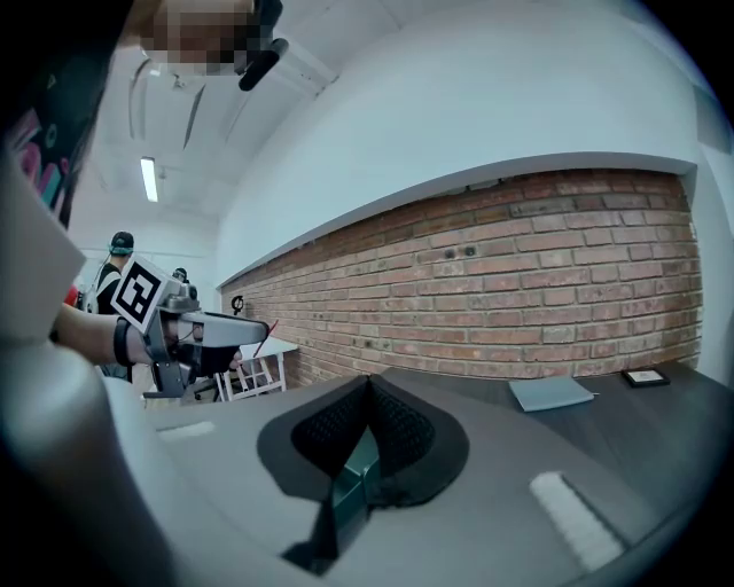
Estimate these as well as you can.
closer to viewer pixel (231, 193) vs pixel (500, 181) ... pixel (500, 181)
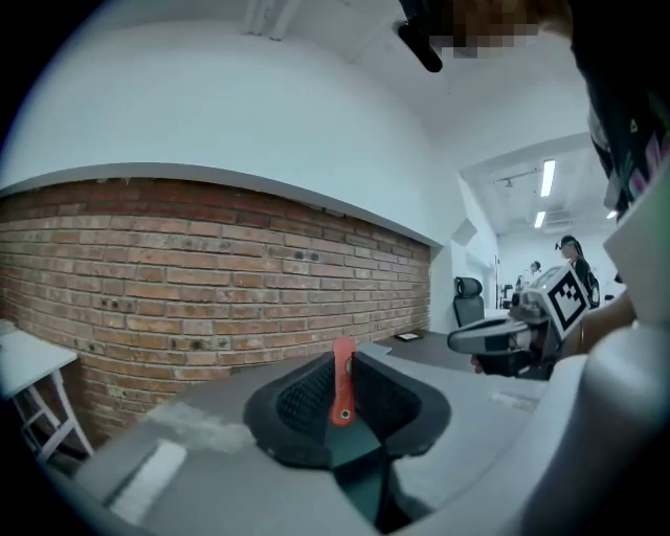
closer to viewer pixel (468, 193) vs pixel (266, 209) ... pixel (266, 209)
